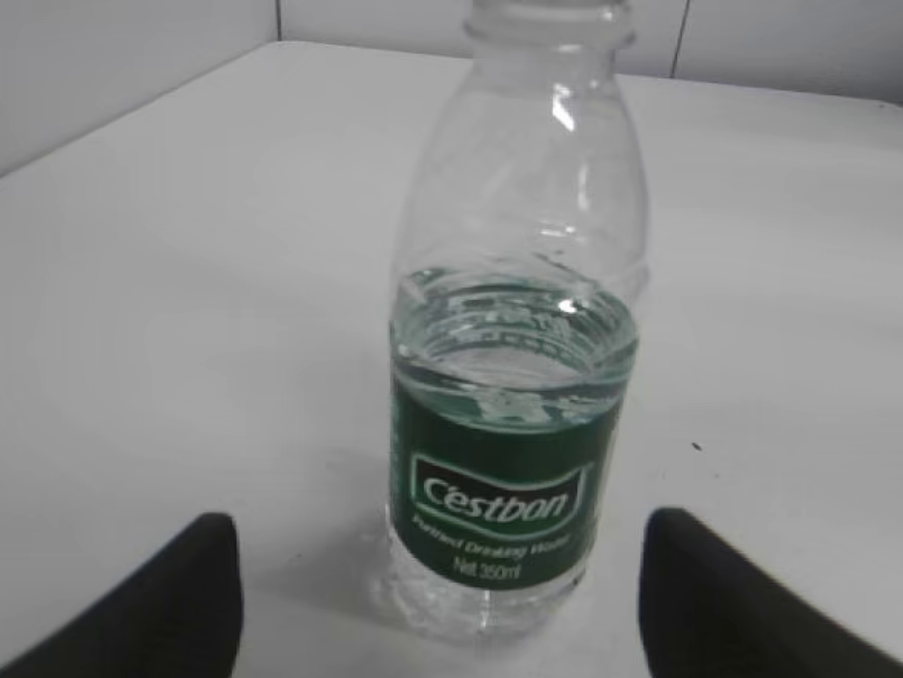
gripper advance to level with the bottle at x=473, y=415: 0.06 metres
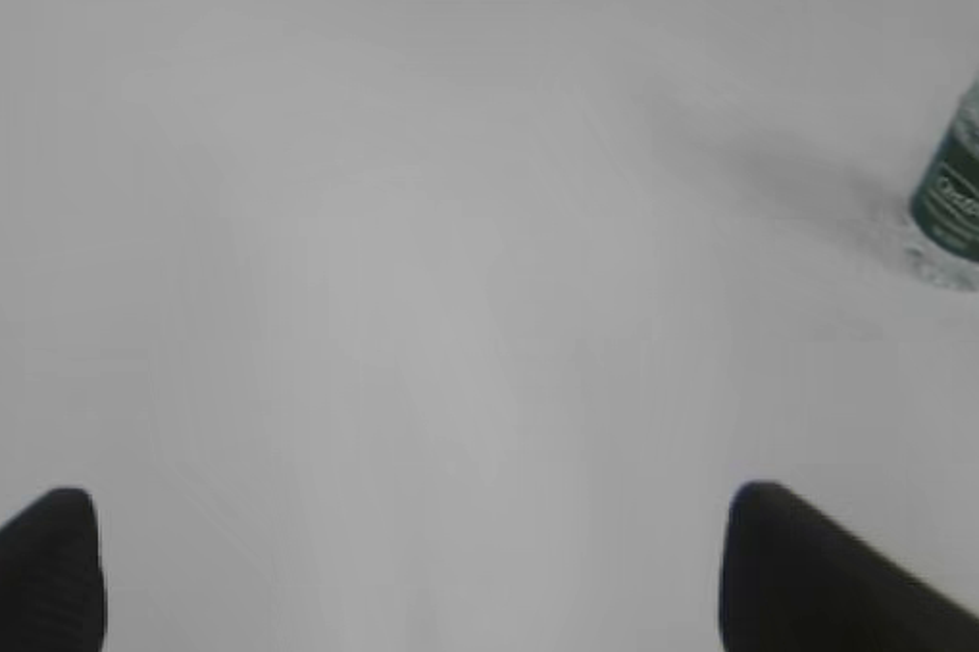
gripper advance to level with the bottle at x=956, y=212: 0.33 metres
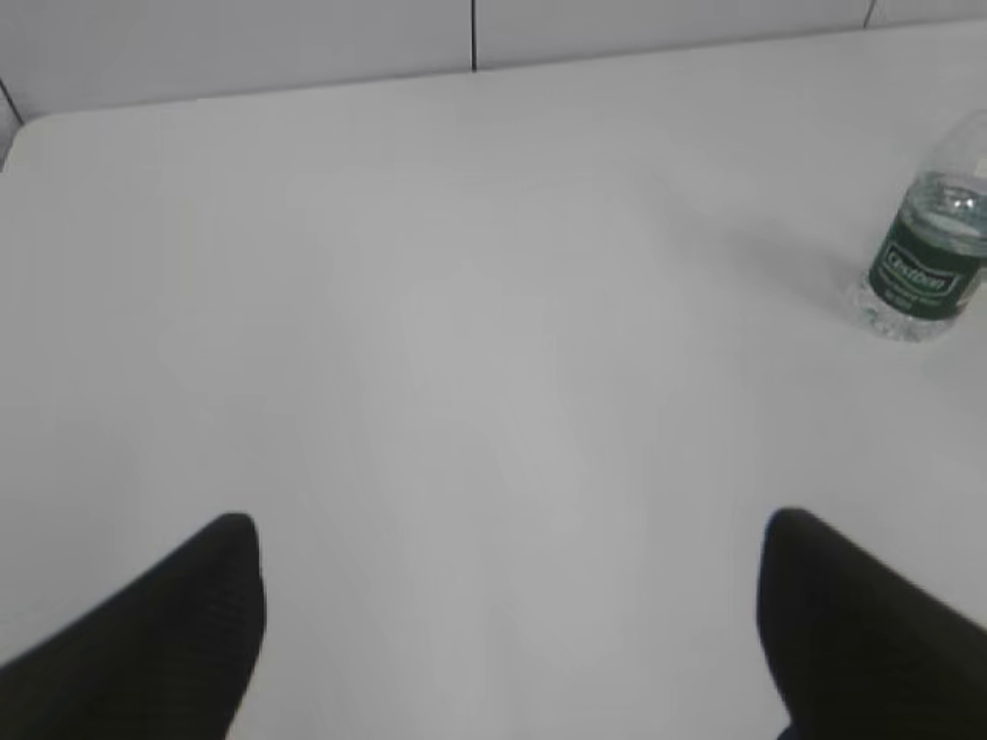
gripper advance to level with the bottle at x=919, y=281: 0.34 metres
